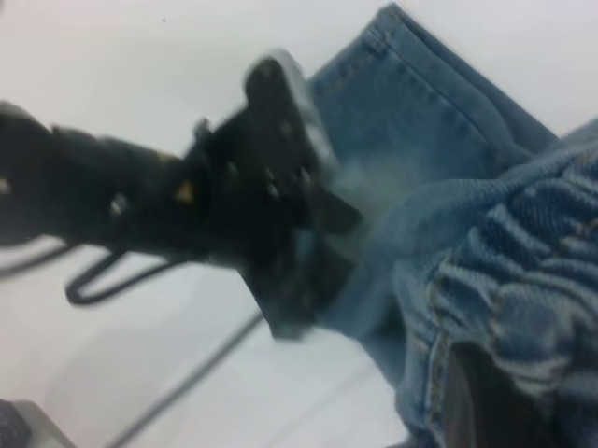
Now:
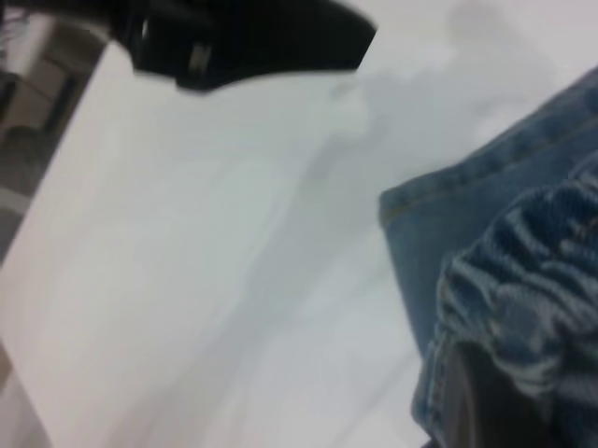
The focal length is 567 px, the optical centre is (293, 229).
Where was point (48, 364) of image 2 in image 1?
out of view
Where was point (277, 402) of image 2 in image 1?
[161, 289]
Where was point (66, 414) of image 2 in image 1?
out of view
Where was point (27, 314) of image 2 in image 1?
out of view
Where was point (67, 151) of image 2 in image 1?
out of view
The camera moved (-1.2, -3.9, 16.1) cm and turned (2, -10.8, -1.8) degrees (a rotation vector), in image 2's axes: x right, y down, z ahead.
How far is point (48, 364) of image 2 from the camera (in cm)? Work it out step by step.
Same point in image 1: out of view, so can't triangulate
Depth by eye ≈ 57.6 cm
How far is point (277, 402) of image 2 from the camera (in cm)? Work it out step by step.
Same point in image 1: (161, 289)
Lens distortion: small
Corrected for the turn = (161, 289) rotated by (-2, 10.8, 1.8) degrees = (268, 305)
Parallax in y = 305 − 402 = -97 px
Pixels from centre = 305 − 229 = 76 px
Depth = (focal length × move down − pixels from centre × move ahead) ÷ parallax = (567 × (-3.9) − 76 × 16.1) ÷ (-97) = (-2211.3 − 1223.6) ÷ (-97) = -3434.9 ÷ (-97) = 35.4 cm
